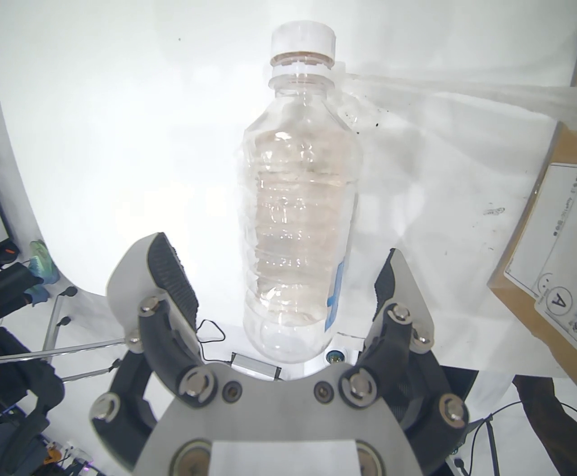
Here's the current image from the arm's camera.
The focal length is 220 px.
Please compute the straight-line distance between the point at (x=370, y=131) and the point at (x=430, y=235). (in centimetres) 8.2
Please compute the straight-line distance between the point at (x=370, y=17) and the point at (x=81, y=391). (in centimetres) 297.0
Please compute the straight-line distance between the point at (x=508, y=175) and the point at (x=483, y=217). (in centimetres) 2.9
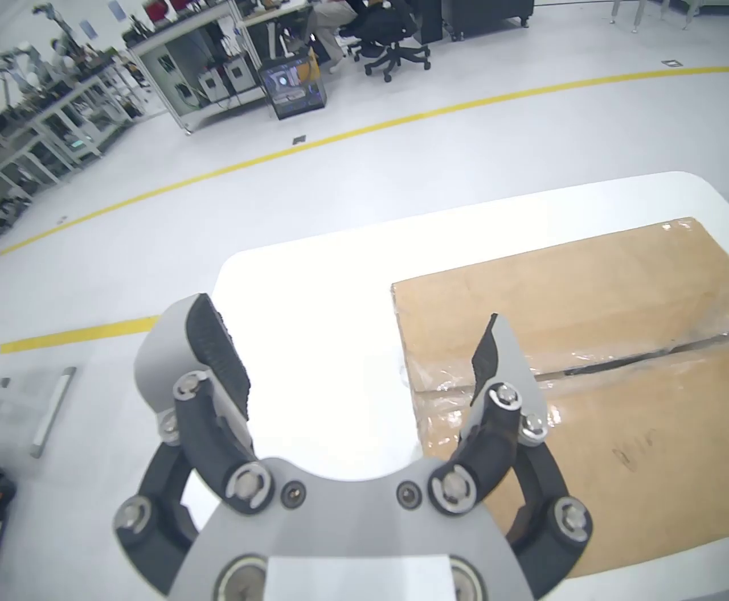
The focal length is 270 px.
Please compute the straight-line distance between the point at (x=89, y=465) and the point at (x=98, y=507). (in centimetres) 20.1
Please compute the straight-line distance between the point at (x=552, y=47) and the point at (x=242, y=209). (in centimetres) 294.6
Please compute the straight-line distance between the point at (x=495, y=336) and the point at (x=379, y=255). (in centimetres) 43.5
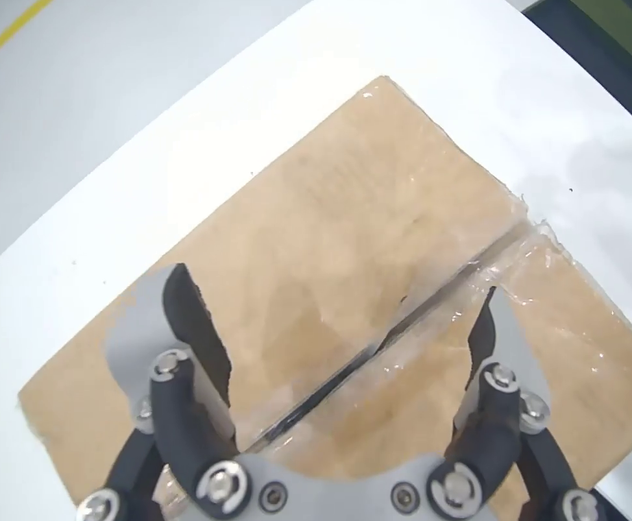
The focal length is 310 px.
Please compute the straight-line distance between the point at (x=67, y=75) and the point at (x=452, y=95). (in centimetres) 163.9
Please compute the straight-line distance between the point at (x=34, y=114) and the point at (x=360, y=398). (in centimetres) 178.8
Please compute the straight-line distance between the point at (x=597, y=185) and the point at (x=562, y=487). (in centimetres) 36.5
